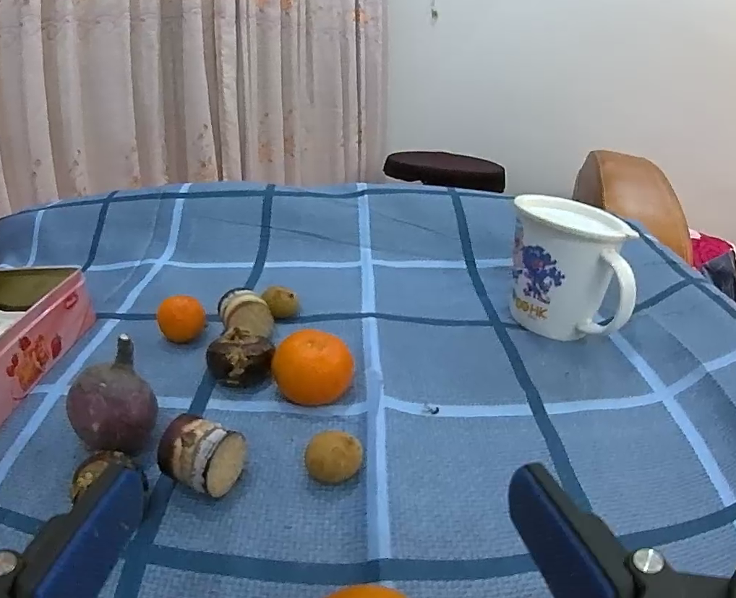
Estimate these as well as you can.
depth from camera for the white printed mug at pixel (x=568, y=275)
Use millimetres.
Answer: About 307 mm from the camera.
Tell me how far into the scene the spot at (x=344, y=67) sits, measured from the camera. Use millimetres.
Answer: That's 2110 mm.
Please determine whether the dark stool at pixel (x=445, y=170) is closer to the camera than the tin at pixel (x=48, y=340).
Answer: No
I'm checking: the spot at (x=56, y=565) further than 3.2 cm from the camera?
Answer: Yes
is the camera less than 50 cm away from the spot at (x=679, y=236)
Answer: No
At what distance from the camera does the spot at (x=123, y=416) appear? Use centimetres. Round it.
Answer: I'd say 19 cm.
